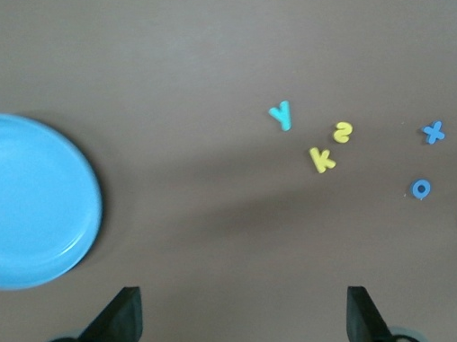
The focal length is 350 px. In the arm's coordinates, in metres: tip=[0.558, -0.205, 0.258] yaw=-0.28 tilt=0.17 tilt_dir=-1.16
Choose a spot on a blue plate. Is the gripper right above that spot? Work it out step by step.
Blue plate: pixel (40, 206)
Going straight down, the gripper lands at: (234, 166)
Error right in the picture ≈ -0.225 m
Error up in the picture ≈ -0.033 m
Picture right, in the arm's axes = (cos(yaw), sin(yaw)) = (cos(-0.28), sin(-0.28)) = (0.961, -0.276)
Picture up, in the arm's axes = (-sin(yaw), cos(yaw)) = (0.276, 0.961)
Move = error right × picture right + error up × picture up = -0.225 × (0.961, -0.276) + (-0.033) × (0.276, 0.961) = (-0.225, 0.030) m
Target = tip + move = (0.558, -0.205) + (-0.225, 0.030) = (0.333, -0.175) m
Distance to move = √((-0.225)² + 0.030²) = 0.227 m
Lined up (within 0.02 m)? 0.227 ≥ 0.02, so no
